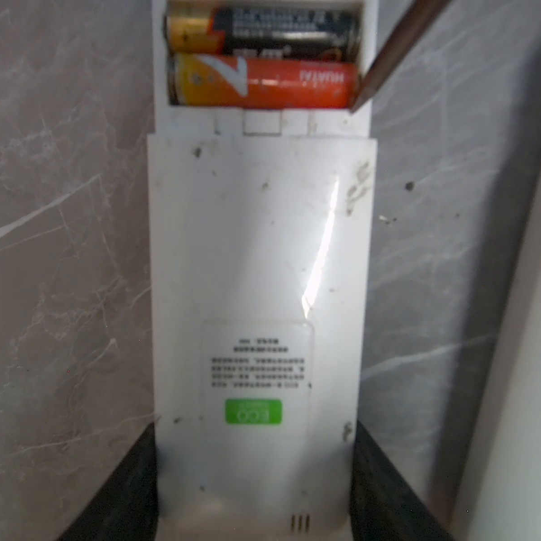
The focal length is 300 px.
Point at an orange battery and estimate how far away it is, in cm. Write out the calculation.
Location: (209, 81)
Edges: (168, 78), (355, 87)
Size in pixels = √((355 - 168)² + (87 - 78)²) = 187 px
True size ≈ 4.3 cm
Distance from the camera = focal length · true size / size in pixels = 300 · 4.3 / 187 = 6.9 cm
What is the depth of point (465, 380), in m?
0.083
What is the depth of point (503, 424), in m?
0.068
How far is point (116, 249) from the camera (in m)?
0.132
